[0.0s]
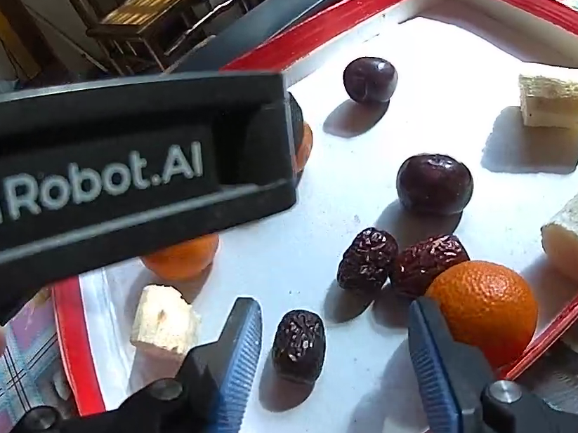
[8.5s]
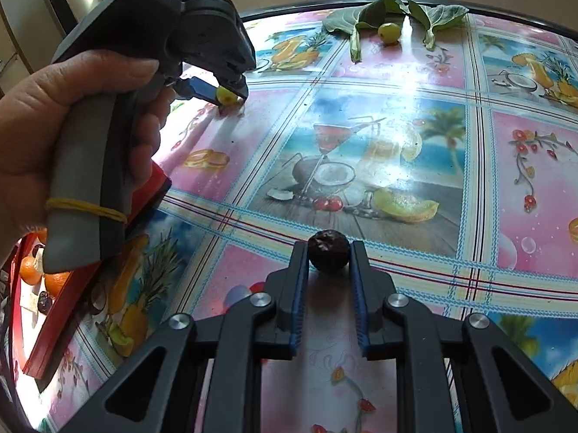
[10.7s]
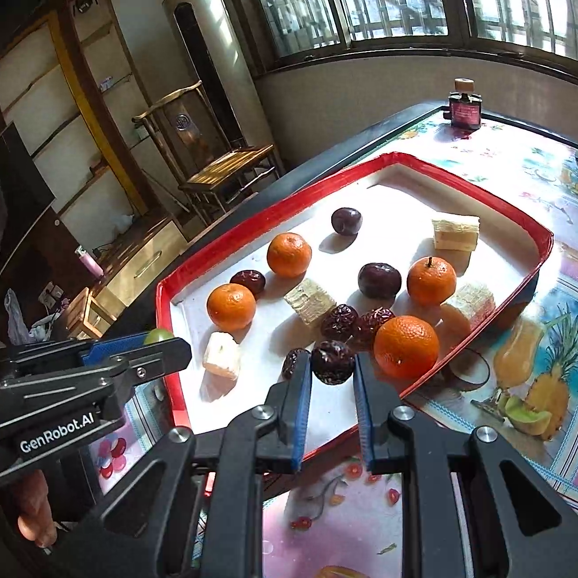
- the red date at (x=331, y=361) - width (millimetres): 18
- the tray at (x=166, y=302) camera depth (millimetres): 220
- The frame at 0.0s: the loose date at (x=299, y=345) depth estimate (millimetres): 137
